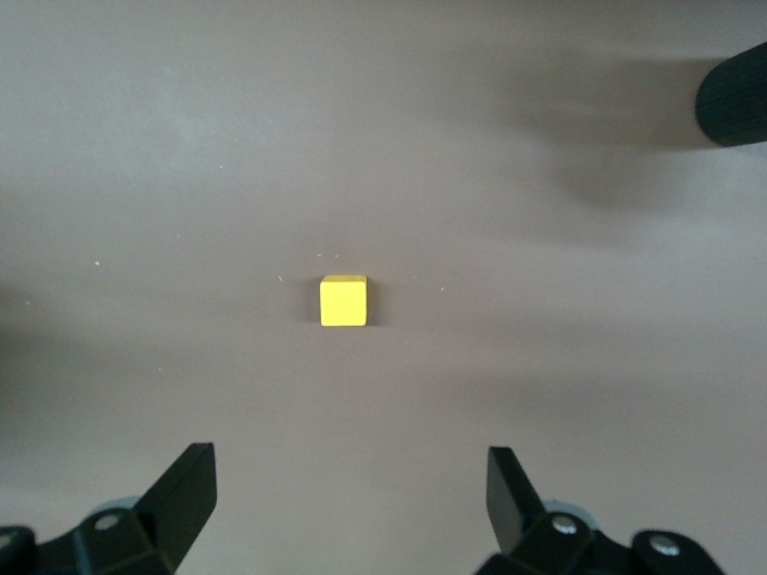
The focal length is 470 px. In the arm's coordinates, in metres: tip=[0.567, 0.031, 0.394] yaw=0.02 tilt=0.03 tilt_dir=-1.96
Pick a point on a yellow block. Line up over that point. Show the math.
Yellow block: at (344, 301)
Spot straight below the gripper: (378, 290)
Error right in the picture ≈ -0.036 m
Error up in the picture ≈ -0.003 m
Picture right, in the arm's axes = (cos(yaw), sin(yaw)) = (cos(0.02), sin(0.02)) = (1.000, 0.020)
Picture up, in the arm's axes = (-sin(yaw), cos(yaw)) = (-0.020, 1.000)
Move = error right * picture right + error up * picture up = -0.036 * (1.000, 0.020) + (-0.003) * (-0.020, 1.000) = (-0.036, -0.004) m
Target = tip + move = (0.567, 0.031) + (-0.036, -0.004) = (0.531, 0.027) m
Length of the move = sqrt((-0.036)^2 + (-0.004)^2) = 0.036 m
Lined up already (within 0.02 m)? 0.036 >= 0.02, so no
